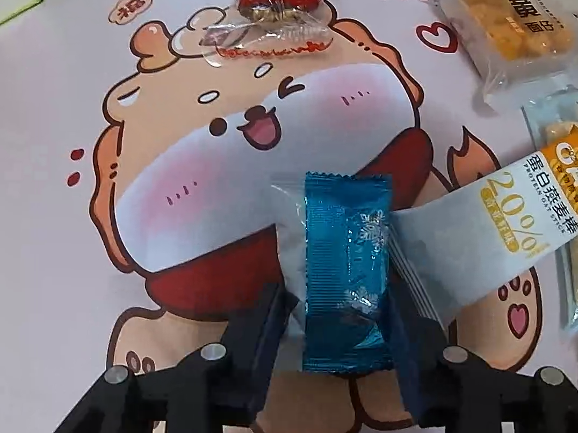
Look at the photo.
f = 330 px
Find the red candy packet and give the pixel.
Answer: 273,1
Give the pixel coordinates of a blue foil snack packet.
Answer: 347,268
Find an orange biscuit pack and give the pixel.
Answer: 519,27
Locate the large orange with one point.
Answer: No large orange visible
